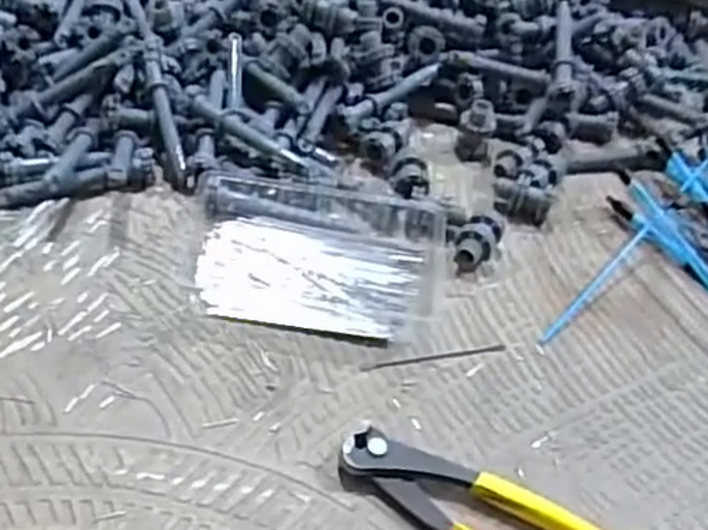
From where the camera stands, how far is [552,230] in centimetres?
55.5

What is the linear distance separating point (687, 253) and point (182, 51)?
351 mm

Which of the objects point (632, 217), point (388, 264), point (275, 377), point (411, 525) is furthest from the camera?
point (632, 217)

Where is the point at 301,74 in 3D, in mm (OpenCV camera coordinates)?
(-37, -129, 582)

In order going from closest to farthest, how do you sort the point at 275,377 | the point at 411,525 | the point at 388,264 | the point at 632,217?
the point at 411,525 < the point at 275,377 < the point at 388,264 < the point at 632,217

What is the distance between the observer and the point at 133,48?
539 mm

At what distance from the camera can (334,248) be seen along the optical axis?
1.678 ft

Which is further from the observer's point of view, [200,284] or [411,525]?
[200,284]

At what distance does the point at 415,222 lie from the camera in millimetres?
525

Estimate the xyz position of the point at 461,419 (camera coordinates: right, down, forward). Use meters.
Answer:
(0.056, 0.081, 0.437)

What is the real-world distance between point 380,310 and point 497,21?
25.1 centimetres

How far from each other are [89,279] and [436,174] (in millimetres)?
244

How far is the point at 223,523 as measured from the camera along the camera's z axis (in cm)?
37.2

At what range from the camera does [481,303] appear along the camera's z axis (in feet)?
1.635

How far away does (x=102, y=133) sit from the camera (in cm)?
53.2

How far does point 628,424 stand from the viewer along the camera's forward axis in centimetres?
45.0

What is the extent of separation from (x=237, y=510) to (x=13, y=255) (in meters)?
0.206

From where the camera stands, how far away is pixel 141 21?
574 millimetres

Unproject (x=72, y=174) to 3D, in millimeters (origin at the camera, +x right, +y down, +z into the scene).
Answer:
(-169, -54, 499)

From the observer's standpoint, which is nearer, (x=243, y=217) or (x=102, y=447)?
(x=102, y=447)

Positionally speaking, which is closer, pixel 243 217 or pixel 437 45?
pixel 243 217

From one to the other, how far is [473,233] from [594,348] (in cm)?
9.7

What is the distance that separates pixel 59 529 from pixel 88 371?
0.089 meters
